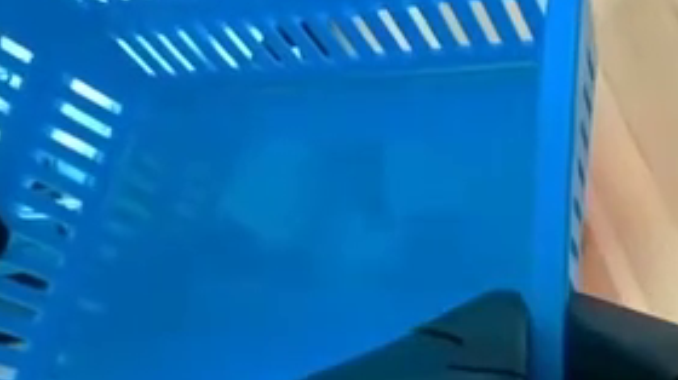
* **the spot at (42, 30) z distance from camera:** 8 inches
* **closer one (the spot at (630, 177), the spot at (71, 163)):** the spot at (71, 163)
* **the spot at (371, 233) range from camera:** 7 inches
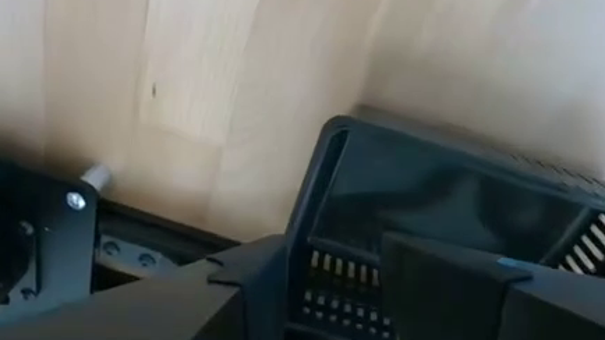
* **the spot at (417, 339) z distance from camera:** 3 inches
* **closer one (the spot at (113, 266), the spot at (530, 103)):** the spot at (530, 103)
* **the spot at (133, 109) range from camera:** 9 inches
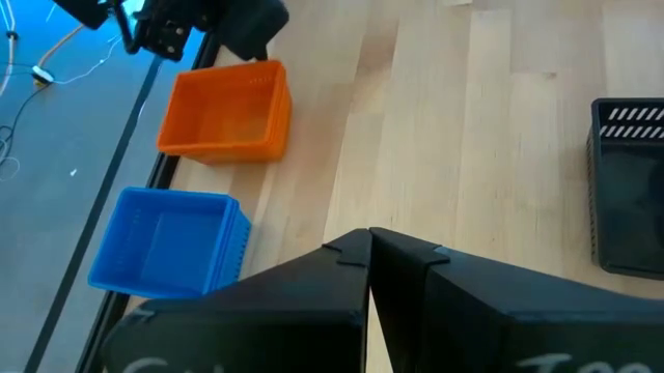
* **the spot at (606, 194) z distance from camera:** 13 inches
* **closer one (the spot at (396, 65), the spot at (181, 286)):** the spot at (181, 286)
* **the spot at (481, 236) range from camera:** 13 inches
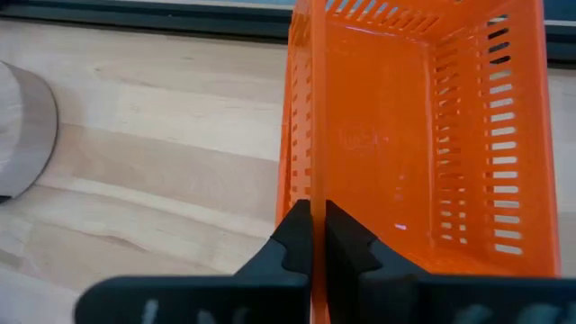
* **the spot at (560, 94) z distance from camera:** 8 inches
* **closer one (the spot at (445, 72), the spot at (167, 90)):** the spot at (445, 72)
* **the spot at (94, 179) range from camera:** 11 inches
